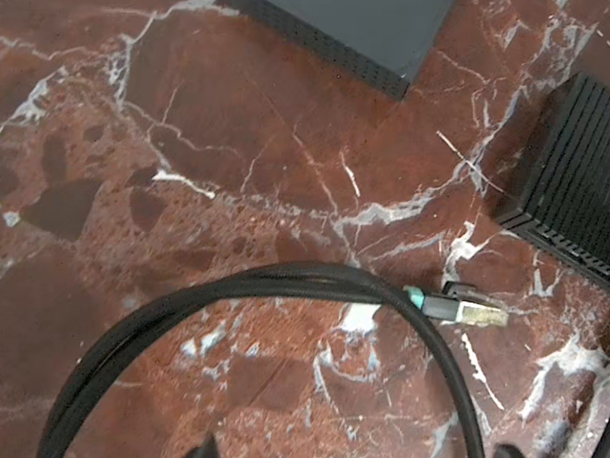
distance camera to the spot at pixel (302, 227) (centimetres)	23
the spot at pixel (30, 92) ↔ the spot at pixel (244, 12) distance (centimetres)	10
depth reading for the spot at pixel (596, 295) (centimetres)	23
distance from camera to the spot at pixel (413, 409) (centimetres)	22
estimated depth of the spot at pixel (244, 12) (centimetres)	24
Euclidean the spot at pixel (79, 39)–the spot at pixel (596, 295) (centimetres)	25
